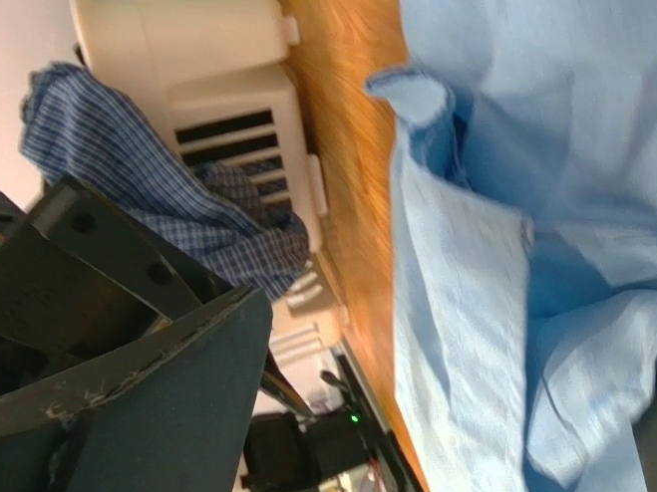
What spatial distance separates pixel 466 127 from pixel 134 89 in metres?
0.338

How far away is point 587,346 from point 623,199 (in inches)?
1.27

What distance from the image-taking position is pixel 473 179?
0.184 meters

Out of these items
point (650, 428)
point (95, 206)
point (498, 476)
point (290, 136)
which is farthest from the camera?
point (290, 136)

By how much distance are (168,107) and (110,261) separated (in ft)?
0.848

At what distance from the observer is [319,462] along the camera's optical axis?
2.194 feet

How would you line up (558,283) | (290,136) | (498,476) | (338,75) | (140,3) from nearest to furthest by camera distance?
(558,283), (498,476), (338,75), (140,3), (290,136)

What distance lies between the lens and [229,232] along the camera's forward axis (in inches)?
18.22

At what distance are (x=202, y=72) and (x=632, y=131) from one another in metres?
0.411

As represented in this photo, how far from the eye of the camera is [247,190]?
1.645ft

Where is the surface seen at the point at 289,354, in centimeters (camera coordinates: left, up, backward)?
(3.5, -10.6, -65.6)

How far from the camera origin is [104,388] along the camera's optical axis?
9.2 cm

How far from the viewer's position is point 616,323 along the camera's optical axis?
12.1 cm

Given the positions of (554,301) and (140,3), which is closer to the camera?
(554,301)

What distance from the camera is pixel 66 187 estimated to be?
245 mm

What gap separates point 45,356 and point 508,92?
0.214 m

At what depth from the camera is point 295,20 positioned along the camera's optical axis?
0.504 metres

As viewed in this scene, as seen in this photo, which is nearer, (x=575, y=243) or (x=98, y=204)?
(x=575, y=243)

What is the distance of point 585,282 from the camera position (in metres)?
0.131

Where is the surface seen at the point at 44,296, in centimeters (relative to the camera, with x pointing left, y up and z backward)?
(10.3, -1.8, -26.0)

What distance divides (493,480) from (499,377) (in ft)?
0.150

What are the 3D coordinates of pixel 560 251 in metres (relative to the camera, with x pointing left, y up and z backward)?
(-0.050, -0.001, -0.132)

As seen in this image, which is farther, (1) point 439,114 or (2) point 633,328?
(1) point 439,114
